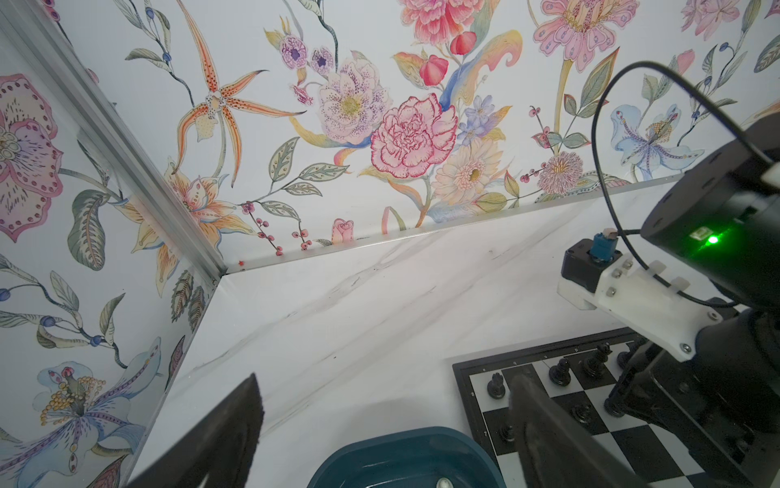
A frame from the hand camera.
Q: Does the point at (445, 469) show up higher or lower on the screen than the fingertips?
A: lower
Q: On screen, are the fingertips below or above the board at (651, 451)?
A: above
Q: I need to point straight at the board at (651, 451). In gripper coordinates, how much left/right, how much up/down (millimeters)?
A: right by 234, down by 176
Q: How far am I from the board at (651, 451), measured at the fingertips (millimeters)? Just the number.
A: 302
